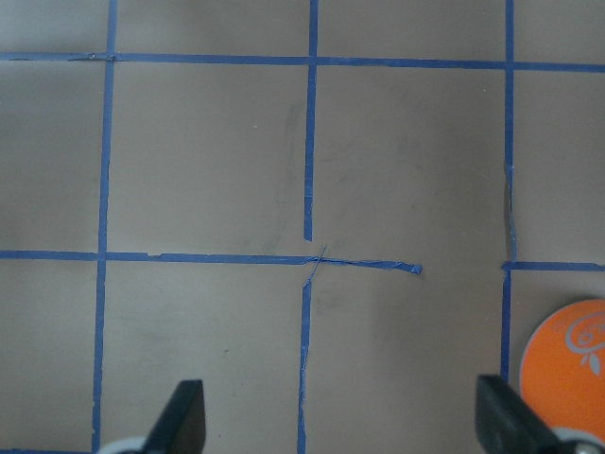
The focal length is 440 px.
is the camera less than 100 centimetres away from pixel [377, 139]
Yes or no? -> Yes.
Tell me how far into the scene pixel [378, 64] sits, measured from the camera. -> 52.5 centimetres.
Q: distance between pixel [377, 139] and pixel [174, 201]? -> About 25.3 centimetres.
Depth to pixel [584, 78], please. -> Depth: 52.4 centimetres.
